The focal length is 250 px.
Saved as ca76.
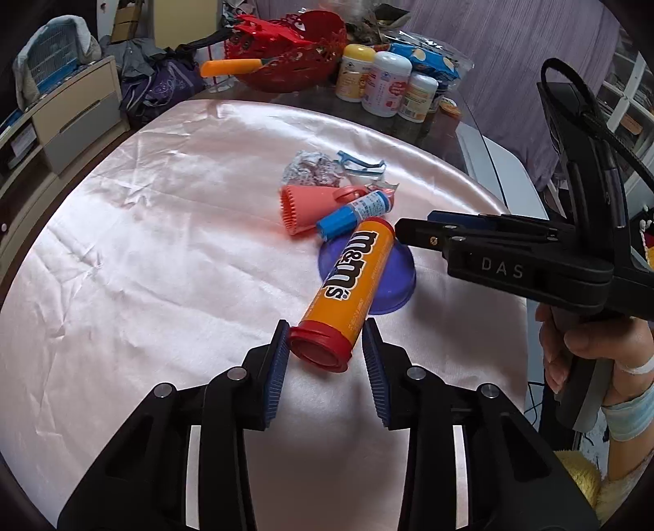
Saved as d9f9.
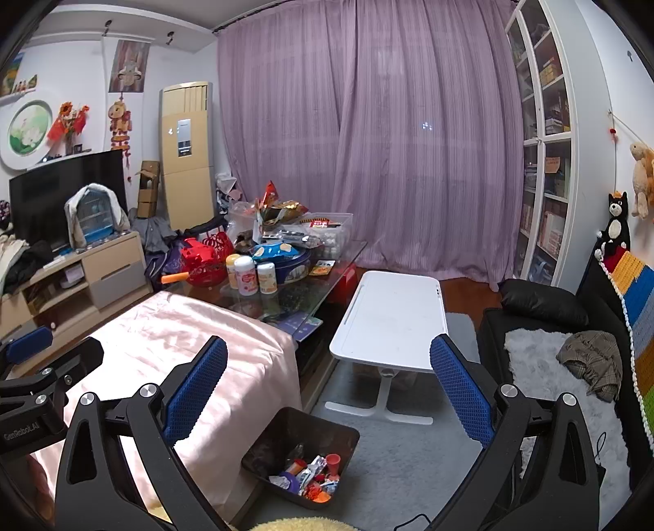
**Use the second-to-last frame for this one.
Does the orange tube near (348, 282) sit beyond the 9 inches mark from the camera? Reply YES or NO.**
NO

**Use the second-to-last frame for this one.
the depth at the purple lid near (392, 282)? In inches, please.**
6.6 inches

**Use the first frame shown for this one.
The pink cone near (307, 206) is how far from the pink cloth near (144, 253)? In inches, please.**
5.3 inches

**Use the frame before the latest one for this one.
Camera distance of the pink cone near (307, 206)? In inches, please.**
6.6 inches

